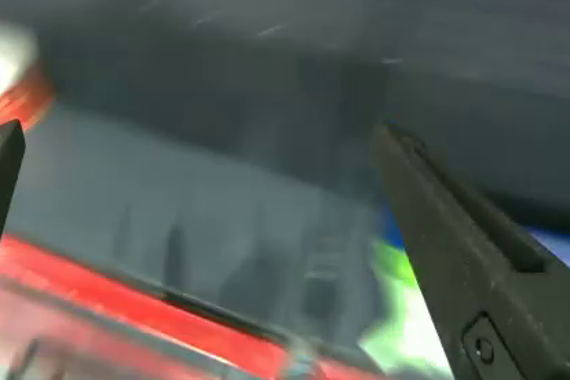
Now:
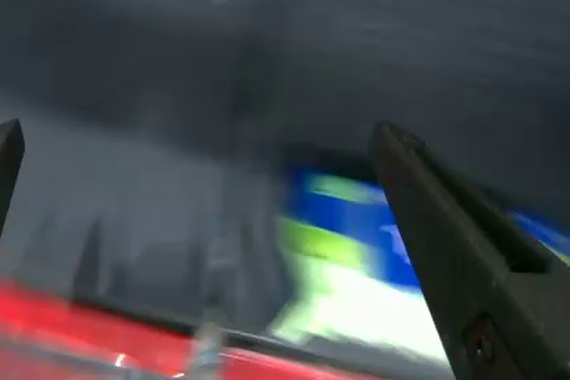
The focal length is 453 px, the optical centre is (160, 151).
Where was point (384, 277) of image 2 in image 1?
hidden
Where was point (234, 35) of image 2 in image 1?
[343, 55]
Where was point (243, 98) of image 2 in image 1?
[347, 121]
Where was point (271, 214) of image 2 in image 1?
[368, 238]
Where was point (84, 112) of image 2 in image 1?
[195, 131]
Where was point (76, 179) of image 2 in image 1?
[186, 194]
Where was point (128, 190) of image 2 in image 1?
[232, 207]
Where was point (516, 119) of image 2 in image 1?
out of view
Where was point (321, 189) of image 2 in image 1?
hidden
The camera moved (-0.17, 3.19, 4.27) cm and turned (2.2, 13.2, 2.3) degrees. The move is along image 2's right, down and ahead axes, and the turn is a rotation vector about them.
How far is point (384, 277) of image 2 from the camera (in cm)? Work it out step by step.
Match in image 1: hidden, so can't triangulate
Depth ≈ 27.4 cm
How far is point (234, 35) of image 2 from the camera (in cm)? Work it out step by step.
Match in image 1: (343, 55)
Lens distortion: small
With the camera's turn undone = (343, 55) rotated by (-2.2, -13.2, -2.3) degrees = (226, 74)
Shift in y = 74 - 35 = 39 px
Pixels from centre = 74 - 151 = -77 px
Depth = (focal length × move down - pixels from centre × move ahead) / shift = (453 × 3.19 - (-77) × 4.27) / 39 = (1445.07 - (-328.79)) / 39 = 1773.86 / 39 = 45.5 cm
